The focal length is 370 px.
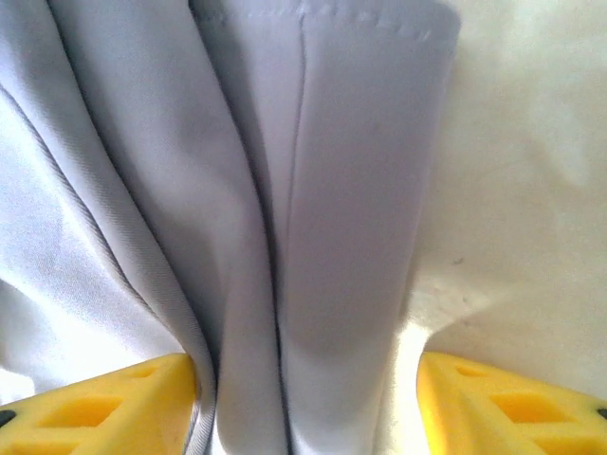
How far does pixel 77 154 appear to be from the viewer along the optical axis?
0.285ft

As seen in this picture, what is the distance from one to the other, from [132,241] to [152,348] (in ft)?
0.099

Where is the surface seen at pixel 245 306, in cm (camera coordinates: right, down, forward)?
(-1.4, 1.8, 9.0)

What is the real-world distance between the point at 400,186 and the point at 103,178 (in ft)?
0.228

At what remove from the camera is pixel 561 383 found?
0.260ft

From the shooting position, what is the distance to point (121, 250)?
89mm

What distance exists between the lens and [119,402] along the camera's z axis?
6.9cm

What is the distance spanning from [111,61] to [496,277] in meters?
0.098

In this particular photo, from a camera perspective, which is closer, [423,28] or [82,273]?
[423,28]

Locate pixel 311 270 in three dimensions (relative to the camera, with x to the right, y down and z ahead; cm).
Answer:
(0.2, 0.9, 8.8)

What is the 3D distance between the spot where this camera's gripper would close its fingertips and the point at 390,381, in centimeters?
2.2

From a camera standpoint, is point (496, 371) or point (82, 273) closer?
point (496, 371)

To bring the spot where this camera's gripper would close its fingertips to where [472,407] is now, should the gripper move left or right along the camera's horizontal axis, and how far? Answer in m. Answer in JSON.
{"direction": "right", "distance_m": 0.029}

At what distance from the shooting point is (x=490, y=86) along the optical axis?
7.2 cm

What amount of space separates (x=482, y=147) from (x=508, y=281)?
0.029 metres

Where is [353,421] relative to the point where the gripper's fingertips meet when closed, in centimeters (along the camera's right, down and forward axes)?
(1.2, 1.3, 0.1)

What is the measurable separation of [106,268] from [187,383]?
36 millimetres

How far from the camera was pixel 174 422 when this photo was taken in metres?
0.081

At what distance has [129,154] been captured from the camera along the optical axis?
0.089 meters

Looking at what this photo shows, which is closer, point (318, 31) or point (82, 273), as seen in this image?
point (318, 31)

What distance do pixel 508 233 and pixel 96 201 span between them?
0.305ft

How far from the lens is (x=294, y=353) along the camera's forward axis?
0.300 ft

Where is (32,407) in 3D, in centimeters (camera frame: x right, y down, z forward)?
(-4.8, 3.1, 6.5)

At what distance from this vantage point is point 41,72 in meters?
0.083
